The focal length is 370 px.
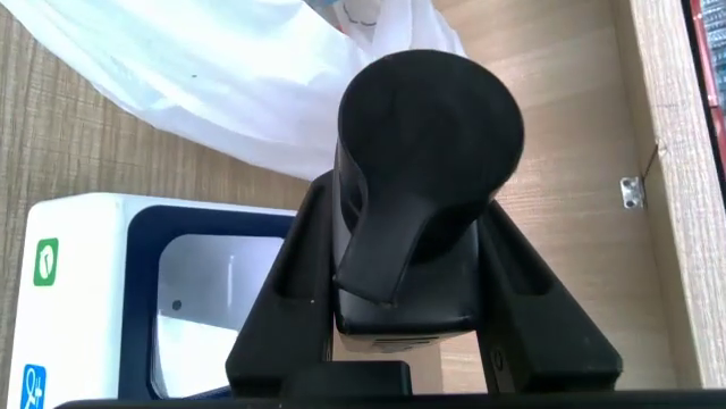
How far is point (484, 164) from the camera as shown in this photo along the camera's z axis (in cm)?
6.2

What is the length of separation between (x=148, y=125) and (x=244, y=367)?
18.6 centimetres

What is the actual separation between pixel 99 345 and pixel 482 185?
140mm

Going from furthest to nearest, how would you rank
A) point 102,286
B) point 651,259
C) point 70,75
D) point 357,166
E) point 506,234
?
point 651,259
point 70,75
point 102,286
point 506,234
point 357,166

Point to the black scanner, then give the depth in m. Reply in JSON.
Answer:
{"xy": [425, 170], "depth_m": 0.062}

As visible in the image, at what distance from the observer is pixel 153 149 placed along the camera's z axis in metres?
0.208

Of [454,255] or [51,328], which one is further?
[51,328]

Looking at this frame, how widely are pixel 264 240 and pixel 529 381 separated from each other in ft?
0.468

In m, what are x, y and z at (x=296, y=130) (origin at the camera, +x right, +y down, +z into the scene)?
(-0.027, -0.032, 0.166)

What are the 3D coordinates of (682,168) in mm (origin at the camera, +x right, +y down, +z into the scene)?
(221, -21, 242)

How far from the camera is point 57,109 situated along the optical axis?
0.175 meters

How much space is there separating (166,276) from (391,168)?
126 millimetres

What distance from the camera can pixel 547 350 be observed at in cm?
6.6

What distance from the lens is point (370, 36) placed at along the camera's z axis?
323mm

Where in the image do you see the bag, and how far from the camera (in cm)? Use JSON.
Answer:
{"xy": [204, 78], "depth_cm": 13.4}

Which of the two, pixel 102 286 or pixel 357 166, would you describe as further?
pixel 102 286

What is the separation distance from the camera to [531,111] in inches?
16.56

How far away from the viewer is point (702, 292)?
0.227 metres

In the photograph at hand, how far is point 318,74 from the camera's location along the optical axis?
13.6 cm

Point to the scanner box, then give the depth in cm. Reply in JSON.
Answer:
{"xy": [114, 297], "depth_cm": 13.2}
